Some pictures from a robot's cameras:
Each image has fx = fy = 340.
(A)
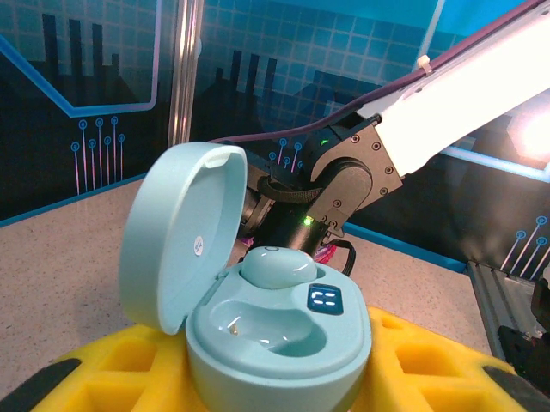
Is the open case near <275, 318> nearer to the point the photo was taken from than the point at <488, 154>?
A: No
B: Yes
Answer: B
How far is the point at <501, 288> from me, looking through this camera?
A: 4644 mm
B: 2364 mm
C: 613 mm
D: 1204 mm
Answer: C
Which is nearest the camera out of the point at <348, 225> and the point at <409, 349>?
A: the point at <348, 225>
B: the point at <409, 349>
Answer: B
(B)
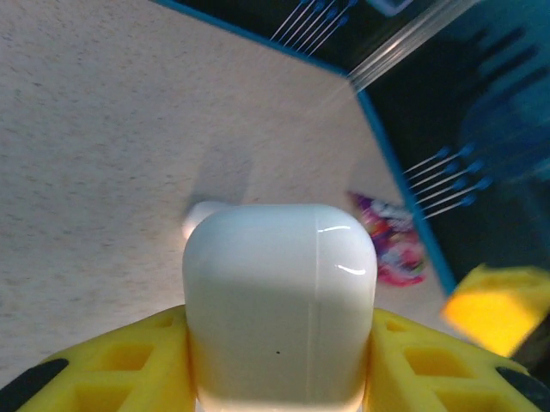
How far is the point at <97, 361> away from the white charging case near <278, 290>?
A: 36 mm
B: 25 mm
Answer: A
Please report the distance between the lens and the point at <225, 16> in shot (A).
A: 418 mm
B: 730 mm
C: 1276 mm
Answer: B
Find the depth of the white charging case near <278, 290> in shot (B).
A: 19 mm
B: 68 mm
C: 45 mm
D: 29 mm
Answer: B
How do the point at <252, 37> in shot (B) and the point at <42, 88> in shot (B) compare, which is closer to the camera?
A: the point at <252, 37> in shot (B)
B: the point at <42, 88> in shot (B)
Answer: B
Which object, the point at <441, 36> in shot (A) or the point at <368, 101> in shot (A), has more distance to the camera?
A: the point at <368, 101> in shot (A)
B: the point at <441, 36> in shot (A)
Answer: B
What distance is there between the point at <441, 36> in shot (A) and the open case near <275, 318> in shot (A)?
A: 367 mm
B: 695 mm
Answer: B
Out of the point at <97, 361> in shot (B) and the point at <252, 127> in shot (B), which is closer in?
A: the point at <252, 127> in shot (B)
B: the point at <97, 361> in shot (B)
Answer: B
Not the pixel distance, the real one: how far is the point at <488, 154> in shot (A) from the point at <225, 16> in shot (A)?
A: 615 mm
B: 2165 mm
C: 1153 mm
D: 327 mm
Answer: A
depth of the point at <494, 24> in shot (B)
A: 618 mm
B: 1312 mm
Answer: A
